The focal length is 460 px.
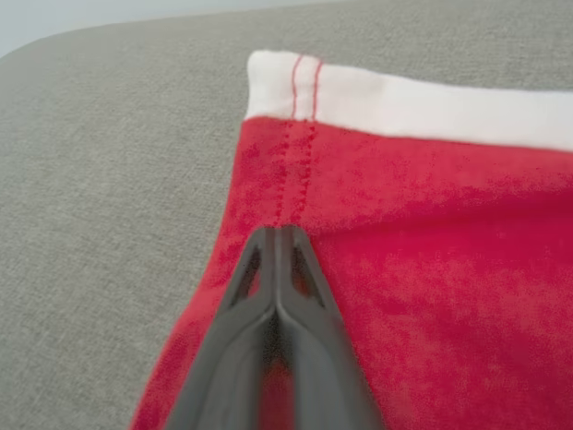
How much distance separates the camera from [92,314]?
0.160 m

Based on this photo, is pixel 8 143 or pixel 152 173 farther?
pixel 8 143

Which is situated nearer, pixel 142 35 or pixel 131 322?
pixel 131 322

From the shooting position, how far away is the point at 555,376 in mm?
106

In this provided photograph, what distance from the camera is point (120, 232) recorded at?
0.606 feet

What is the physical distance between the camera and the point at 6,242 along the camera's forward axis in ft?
0.697

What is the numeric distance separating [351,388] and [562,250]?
0.296 ft

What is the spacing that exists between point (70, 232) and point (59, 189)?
0.039 m

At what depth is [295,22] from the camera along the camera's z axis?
276 mm

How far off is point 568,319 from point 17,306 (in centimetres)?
19.2

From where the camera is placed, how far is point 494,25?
0.202 metres

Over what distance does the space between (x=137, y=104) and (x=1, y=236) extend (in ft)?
0.331

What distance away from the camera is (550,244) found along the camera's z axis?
0.124m

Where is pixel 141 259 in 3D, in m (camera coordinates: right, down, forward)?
(-0.054, 0.017, 0.169)

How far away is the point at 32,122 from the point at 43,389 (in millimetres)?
218

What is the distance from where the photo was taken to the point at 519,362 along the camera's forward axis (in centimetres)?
10.9

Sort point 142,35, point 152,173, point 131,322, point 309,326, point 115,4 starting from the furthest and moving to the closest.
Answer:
point 115,4, point 142,35, point 152,173, point 131,322, point 309,326

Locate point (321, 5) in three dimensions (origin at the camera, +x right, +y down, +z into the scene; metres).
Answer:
(0.022, -0.130, 0.285)

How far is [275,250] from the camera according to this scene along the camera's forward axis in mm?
99

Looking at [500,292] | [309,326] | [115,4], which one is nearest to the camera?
[309,326]

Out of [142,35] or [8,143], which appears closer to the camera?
[8,143]

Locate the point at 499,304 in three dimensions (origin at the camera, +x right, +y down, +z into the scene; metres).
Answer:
(0.056, 0.024, 0.117)

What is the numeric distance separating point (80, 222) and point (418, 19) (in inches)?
7.49
